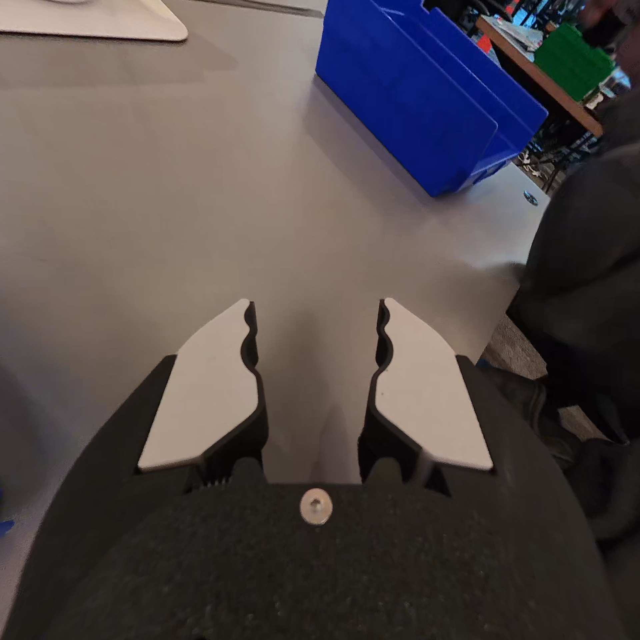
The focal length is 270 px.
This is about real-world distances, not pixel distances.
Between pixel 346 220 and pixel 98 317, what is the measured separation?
0.229 m

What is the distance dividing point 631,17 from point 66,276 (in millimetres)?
484

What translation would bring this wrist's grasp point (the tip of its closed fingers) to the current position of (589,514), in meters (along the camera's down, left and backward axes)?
(0.170, -0.223, -0.078)

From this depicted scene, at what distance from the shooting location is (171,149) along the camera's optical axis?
240mm

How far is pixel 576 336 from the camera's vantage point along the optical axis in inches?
13.33

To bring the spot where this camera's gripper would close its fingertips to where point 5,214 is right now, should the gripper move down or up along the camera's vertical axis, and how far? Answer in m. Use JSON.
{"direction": "up", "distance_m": 0.057}

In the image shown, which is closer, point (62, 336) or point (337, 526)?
point (337, 526)

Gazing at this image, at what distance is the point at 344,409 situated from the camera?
19.5 cm

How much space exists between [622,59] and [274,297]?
15.09 inches

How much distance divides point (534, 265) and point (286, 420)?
1.243ft

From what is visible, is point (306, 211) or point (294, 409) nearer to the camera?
point (294, 409)

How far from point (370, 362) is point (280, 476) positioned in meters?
0.106

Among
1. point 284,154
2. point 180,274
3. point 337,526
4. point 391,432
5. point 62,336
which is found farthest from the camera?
point 284,154

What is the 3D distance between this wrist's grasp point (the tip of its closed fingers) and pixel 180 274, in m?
0.114

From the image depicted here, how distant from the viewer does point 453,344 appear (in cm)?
26.4

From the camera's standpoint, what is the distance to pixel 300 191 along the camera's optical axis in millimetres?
278

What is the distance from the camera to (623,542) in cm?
20.0

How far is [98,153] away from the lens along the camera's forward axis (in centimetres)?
21.1

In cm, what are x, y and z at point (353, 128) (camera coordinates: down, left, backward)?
(-26.7, -4.7, -37.4)

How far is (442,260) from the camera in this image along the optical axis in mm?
319

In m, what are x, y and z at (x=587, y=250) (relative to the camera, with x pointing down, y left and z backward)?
(-0.080, -0.309, -0.310)

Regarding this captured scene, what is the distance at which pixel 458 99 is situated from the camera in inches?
11.61

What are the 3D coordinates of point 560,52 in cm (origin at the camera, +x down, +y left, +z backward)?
(-110.5, -99.1, -110.8)

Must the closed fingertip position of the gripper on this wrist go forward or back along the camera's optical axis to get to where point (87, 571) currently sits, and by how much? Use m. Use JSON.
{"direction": "back", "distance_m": 0.099}

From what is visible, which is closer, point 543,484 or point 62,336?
point 543,484

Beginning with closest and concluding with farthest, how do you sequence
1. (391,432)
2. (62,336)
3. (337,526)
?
(337,526), (391,432), (62,336)

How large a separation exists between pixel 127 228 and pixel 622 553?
16.86 inches
